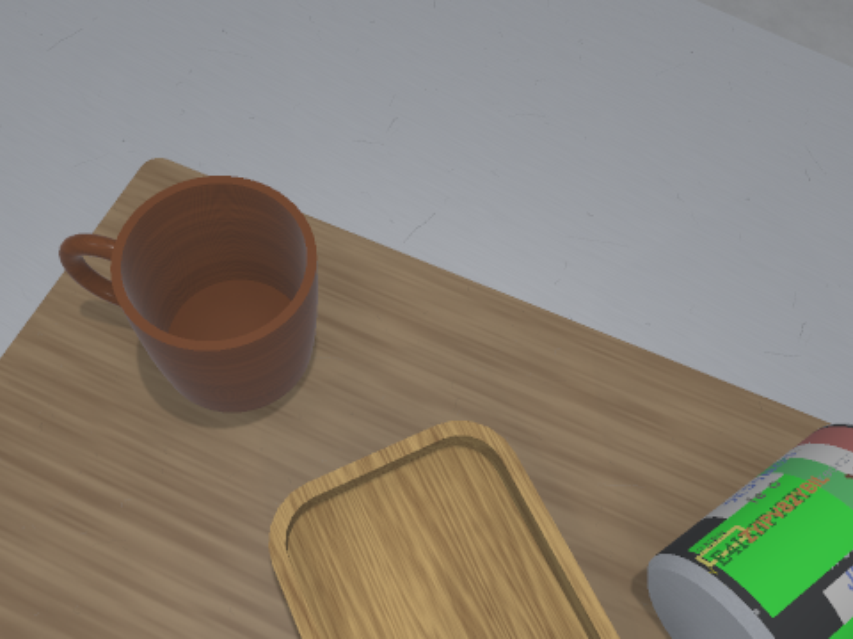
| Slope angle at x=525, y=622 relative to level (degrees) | 0 |
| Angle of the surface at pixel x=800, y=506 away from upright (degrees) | 55 |
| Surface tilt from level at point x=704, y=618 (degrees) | 90 |
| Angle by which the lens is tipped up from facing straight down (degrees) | 27 |
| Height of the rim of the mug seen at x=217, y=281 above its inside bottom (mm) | 79 |
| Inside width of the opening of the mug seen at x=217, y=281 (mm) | 77 |
